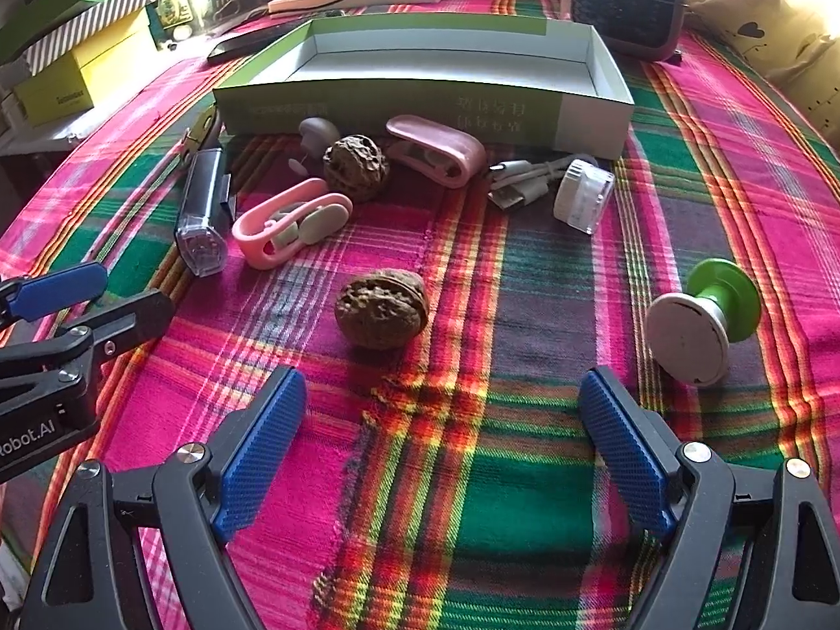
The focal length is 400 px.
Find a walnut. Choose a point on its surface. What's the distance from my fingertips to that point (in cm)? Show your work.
Where the fingertips would meet: at (442, 374), depth: about 12.9 cm
Walnut: at (382, 308), depth: about 11.7 cm
Forward = object depth - fingertip depth = 11.7 - 12.9 = -1.2 cm
Right of the fingertips: about -1.8 cm
Down from the fingertips: about -2.4 cm
Total distance = sqrt(forward^2 + right^2 + down^2) = sqrt((-1.2)^2 + (-1.8)^2 + (-2.4)^2) = 3.2 cm
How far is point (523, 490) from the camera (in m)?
0.10
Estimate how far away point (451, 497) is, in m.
0.10
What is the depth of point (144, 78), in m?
0.38
